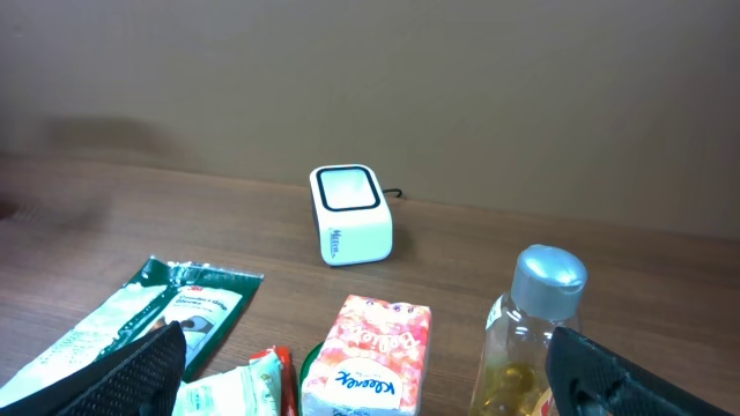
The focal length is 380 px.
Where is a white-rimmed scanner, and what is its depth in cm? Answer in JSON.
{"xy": [353, 221], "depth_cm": 44.2}
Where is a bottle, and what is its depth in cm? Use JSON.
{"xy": [535, 307], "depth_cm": 17.6}
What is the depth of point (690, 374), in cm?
31.9
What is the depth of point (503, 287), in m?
0.43
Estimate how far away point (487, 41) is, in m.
0.52
